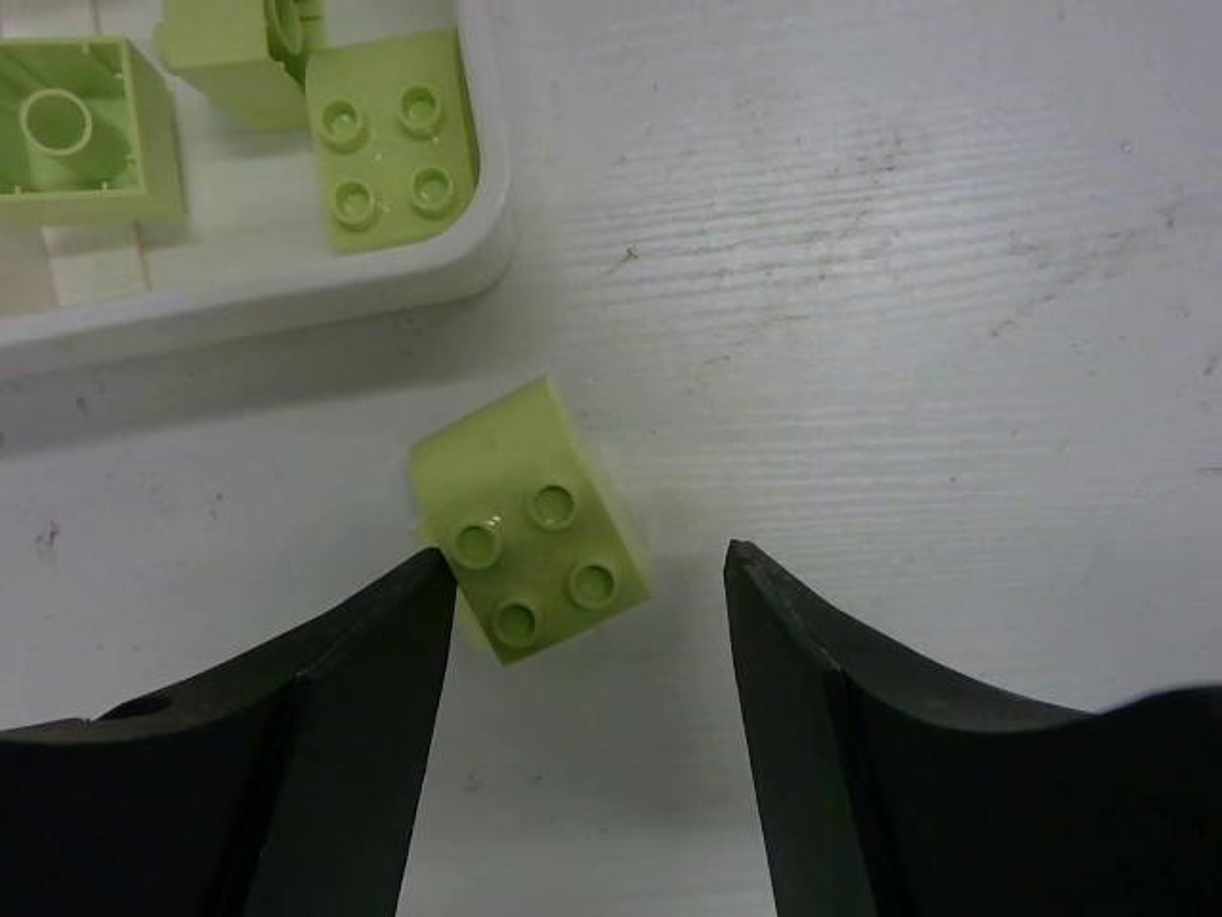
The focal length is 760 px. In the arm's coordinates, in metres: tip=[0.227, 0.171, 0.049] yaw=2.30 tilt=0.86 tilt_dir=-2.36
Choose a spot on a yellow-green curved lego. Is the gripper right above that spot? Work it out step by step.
Yellow-green curved lego: at (524, 516)
Going straight down, the gripper lands at: (588, 561)
Gap right in the picture ≈ -0.011 m
Gap up in the picture ≈ 0.011 m
Picture right, in the arm's axes = (cos(yaw), sin(yaw)) = (cos(2.30), sin(2.30)) = (-0.666, 0.746)
Picture up, in the arm's axes = (-sin(yaw), cos(yaw)) = (-0.746, -0.666)
Move = gap right * picture right + gap up * picture up = -0.011 * (-0.666, 0.746) + 0.011 * (-0.746, -0.666) = (-0.001, -0.016) m
New position = tip + move = (0.227, 0.171) + (-0.001, -0.016) = (0.226, 0.155) m
Distance to move = sqrt((-0.001)^2 + (-0.016)^2) = 0.016 m
Lined up (within 0.02 m)? 0.016 < 0.02, so yes
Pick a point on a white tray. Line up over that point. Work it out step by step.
White tray: at (62, 285)
Going straight down, the gripper lands at: (588, 561)
Gap right in the picture ≈ -0.122 m
Gap up in the picture ≈ 0.061 m
Picture right, in the arm's axes = (cos(yaw), sin(yaw)) = (cos(2.30), sin(2.30)) = (-0.666, 0.746)
Picture up, in the arm's axes = (-sin(yaw), cos(yaw)) = (-0.746, -0.666)
Move = gap right * picture right + gap up * picture up = -0.122 * (-0.666, 0.746) + 0.061 * (-0.746, -0.666) = (0.036, -0.132) m
New position = tip + move = (0.227, 0.171) + (0.036, -0.132) = (0.263, 0.039) m
Distance to move = sqrt(0.036^2 + (-0.132)^2) = 0.137 m
Lined up to begin with (within 0.02 m)? 0.137 >= 0.02, so no
